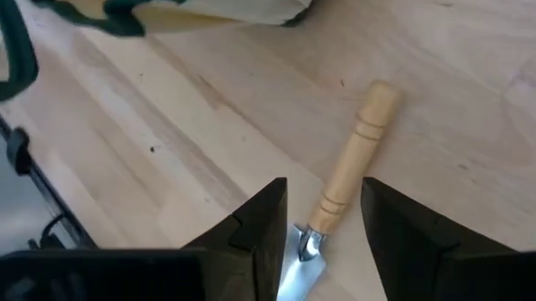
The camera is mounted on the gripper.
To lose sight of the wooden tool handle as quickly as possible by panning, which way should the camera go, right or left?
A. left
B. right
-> A. left
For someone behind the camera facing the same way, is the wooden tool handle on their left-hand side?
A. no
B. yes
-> A. no
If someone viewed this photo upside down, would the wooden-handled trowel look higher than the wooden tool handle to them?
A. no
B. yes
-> B. yes
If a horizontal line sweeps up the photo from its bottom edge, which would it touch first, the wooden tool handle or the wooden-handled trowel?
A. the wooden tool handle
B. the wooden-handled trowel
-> B. the wooden-handled trowel
